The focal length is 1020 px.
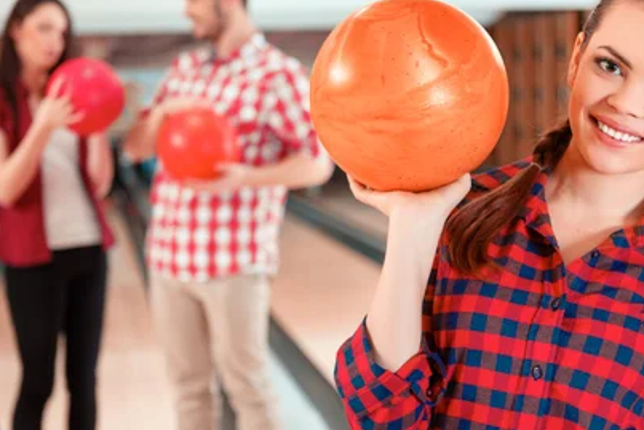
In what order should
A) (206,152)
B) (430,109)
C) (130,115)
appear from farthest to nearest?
(130,115) → (206,152) → (430,109)

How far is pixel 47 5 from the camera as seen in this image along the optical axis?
2144 millimetres

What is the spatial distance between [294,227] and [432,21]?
6.71 metres

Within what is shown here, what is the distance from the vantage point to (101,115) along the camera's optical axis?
2.07 metres

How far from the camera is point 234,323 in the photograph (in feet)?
7.15

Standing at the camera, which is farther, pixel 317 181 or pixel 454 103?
pixel 317 181

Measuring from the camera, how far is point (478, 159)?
91 cm

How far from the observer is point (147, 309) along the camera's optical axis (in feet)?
15.9

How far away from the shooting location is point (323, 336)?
13.6 feet

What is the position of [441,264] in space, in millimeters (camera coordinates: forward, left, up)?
(970, -114, -47)

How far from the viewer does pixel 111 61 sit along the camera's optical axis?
8.12m

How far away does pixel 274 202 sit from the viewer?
7.43ft

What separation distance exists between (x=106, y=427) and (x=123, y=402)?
25cm

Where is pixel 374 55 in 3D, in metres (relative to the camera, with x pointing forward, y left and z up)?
(0.87, -0.05, 0.14)

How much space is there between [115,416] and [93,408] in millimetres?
977

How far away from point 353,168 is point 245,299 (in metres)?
1.30

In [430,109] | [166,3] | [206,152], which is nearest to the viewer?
[430,109]

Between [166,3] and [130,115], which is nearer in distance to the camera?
[166,3]

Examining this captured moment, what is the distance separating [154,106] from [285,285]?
3.07 meters

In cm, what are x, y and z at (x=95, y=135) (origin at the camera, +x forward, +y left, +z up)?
(218, 49, 17)

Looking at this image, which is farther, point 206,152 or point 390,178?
point 206,152

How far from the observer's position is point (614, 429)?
91cm

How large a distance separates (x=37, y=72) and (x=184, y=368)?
722 mm
